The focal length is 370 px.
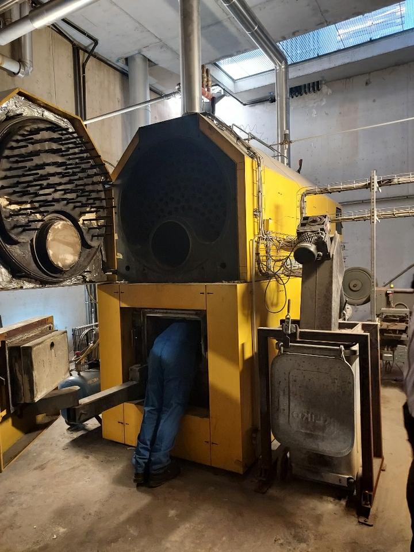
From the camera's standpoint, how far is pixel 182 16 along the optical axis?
10.2 feet

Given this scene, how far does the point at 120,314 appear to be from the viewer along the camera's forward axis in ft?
9.61

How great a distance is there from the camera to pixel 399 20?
16.7 ft

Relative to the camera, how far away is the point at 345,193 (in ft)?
20.5

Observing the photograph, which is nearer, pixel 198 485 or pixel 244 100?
pixel 198 485

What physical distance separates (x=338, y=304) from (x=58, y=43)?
468 cm

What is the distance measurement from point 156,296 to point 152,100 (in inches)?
129

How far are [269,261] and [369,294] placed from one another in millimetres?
2870

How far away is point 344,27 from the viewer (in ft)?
17.1

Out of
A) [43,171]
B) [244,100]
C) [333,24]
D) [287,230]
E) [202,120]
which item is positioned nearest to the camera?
[43,171]

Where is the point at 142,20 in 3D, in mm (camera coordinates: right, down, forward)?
(-787, -3130, 4531)

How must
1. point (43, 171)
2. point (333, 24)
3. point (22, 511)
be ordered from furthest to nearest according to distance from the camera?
point (333, 24), point (22, 511), point (43, 171)

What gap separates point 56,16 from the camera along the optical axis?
10.2 feet

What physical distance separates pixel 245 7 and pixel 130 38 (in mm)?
1725

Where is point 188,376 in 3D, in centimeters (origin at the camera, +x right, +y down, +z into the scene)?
(-13, 71, 261)

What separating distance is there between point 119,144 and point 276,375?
4.61 metres

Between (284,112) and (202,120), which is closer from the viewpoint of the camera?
(202,120)

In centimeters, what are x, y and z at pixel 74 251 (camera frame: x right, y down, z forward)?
(-61, -11, 169)

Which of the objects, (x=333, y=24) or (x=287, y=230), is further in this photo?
(x=333, y=24)

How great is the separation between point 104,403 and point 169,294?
909 millimetres

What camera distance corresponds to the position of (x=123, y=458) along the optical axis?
277 cm

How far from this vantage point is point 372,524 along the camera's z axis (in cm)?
204

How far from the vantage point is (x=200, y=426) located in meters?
2.62
